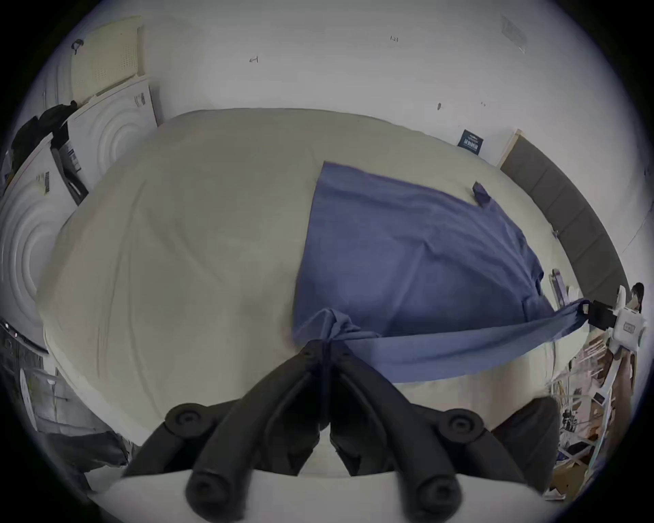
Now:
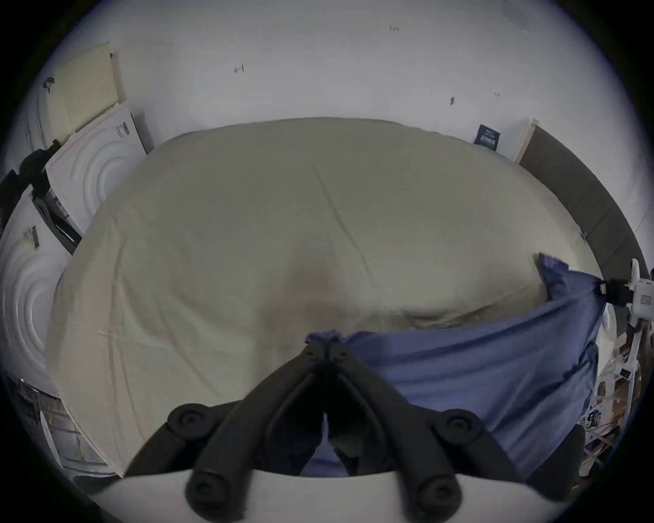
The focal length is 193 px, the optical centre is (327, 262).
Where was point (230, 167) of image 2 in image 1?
[240, 139]
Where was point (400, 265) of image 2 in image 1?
[363, 207]
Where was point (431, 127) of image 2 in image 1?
[417, 128]
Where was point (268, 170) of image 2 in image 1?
[272, 143]
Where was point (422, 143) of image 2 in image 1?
[403, 138]
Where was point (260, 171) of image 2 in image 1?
[265, 143]
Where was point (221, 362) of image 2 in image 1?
[224, 254]
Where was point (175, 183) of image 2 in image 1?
[191, 147]
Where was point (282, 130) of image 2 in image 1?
[284, 116]
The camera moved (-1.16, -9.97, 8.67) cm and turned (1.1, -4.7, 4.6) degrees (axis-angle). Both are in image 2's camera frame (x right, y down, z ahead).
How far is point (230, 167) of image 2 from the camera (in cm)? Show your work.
In image 1: (240, 139)
Lens distortion: too large to triangulate
Depth by eye ≈ 38.1 cm
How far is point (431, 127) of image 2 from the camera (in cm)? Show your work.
In image 1: (417, 128)
Lens distortion: too large to triangulate
Depth by eye ≈ 71.0 cm
